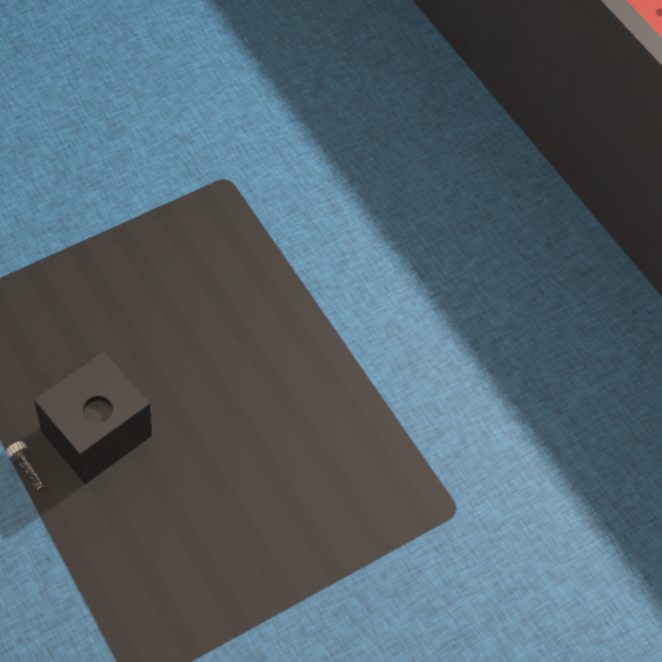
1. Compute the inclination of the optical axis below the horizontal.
60 degrees
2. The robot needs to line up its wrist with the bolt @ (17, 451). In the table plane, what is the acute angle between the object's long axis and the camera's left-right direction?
54 degrees
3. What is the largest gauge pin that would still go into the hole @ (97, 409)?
1 inch
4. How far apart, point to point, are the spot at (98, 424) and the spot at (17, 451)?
4 inches
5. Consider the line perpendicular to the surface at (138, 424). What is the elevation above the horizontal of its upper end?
0 degrees
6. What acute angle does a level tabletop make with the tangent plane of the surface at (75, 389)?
0 degrees
